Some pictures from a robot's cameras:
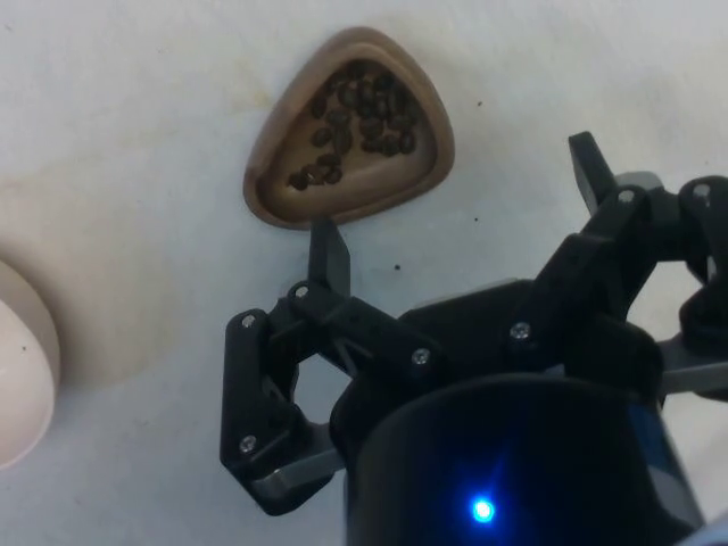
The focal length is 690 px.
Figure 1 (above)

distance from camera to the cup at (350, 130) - 308 millimetres
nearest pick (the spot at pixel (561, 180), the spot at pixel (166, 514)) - the spot at pixel (561, 180)
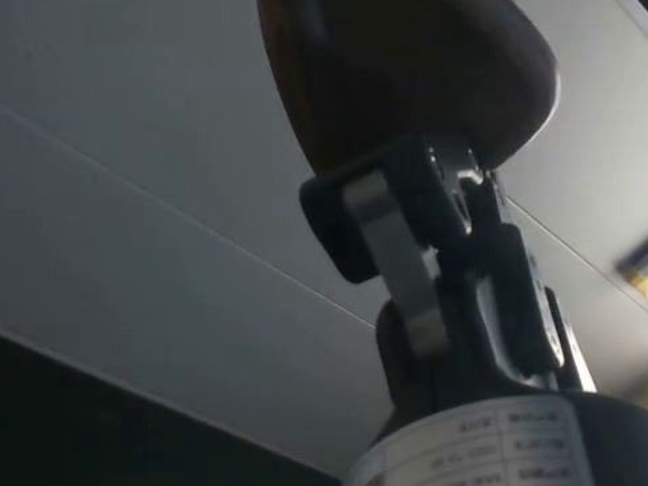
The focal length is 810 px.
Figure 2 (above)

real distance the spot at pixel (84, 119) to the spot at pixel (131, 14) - 198 millimetres
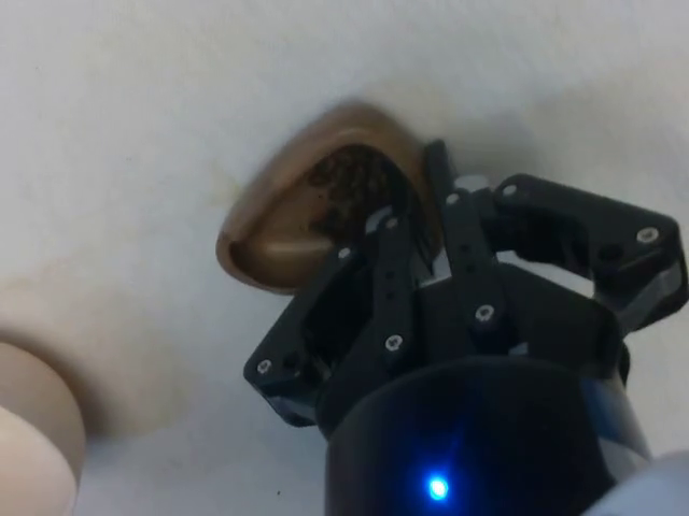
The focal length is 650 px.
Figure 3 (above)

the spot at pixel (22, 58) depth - 249 millimetres
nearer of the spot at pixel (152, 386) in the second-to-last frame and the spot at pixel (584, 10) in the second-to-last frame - the spot at pixel (584, 10) in the second-to-last frame
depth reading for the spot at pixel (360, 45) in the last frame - 238 millimetres
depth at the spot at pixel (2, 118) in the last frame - 265 millimetres
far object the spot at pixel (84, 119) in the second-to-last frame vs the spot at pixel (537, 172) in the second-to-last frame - the spot at pixel (537, 172) in the second-to-last frame
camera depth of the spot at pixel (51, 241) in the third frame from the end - 330 millimetres
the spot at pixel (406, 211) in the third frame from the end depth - 332 millimetres
